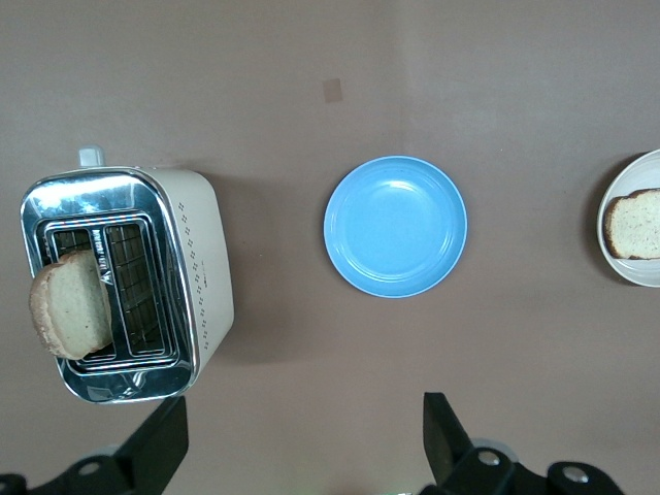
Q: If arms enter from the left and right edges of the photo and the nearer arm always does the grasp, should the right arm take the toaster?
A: no
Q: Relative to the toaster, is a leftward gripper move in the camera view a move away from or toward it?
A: toward
